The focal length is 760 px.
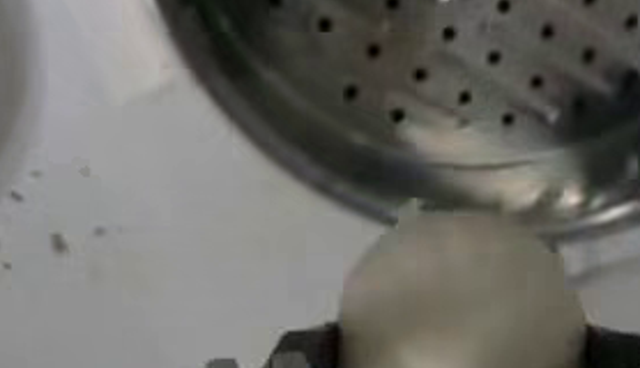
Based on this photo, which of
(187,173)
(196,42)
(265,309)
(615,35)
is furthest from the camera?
(265,309)

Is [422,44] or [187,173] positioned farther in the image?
[187,173]

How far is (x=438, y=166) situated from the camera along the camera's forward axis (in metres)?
0.36

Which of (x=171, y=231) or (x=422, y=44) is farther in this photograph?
(x=171, y=231)

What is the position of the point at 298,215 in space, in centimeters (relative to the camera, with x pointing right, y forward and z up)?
(-1.3, 53.9, -2.2)

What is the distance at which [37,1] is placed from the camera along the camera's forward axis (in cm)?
47.6

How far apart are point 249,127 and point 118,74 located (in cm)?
5.6

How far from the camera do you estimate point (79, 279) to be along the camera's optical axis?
0.56 meters

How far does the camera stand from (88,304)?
0.57 metres

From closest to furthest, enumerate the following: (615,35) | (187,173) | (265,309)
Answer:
(615,35), (187,173), (265,309)

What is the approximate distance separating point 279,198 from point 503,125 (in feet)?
0.71

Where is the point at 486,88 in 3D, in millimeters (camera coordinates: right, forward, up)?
(79, 349, 45)

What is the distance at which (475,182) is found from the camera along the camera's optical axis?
341 mm

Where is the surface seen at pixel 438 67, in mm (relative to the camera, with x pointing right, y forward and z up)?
(56, 346, 54)

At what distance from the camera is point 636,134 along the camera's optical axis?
0.34m

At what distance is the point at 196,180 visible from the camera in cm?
52.8

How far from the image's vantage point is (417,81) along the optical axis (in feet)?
1.15

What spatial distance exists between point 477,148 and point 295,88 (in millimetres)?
92

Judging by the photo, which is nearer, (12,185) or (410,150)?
(410,150)

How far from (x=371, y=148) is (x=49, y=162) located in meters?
0.26

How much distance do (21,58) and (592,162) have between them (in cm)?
35.1

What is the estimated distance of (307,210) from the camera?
539mm

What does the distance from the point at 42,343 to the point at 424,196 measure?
1.223ft
